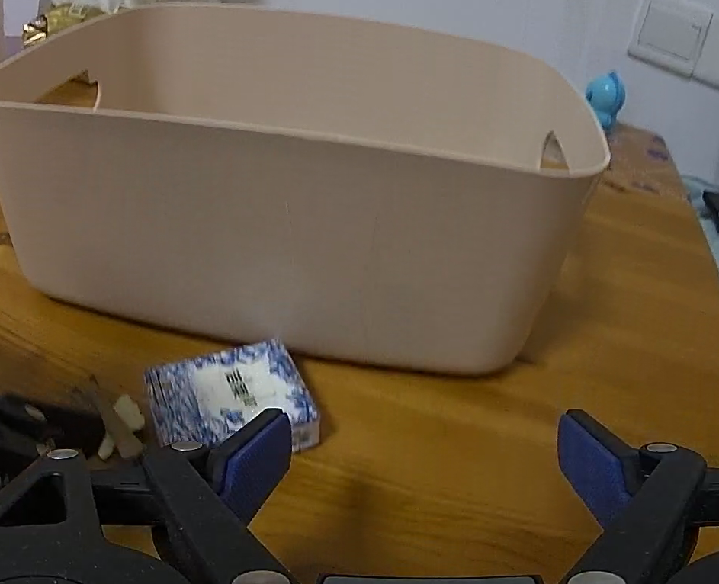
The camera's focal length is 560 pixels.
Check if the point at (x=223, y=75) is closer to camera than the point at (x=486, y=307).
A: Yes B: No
B
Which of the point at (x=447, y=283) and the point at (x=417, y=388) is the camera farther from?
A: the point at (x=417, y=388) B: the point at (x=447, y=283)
A
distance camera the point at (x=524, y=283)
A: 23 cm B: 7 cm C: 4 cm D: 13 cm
A
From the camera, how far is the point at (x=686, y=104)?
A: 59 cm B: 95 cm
A
